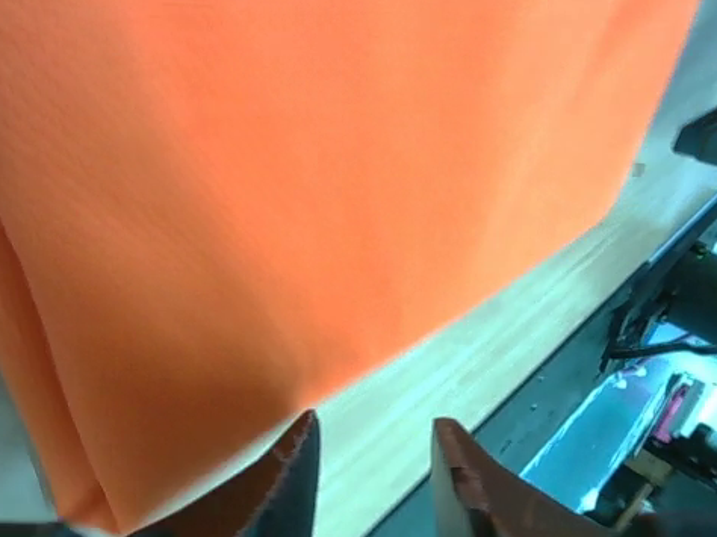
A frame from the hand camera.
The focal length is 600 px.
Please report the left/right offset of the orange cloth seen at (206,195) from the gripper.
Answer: 2.8 cm left
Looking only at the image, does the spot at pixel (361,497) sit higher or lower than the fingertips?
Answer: lower
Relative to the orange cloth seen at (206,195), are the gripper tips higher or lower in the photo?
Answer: lower
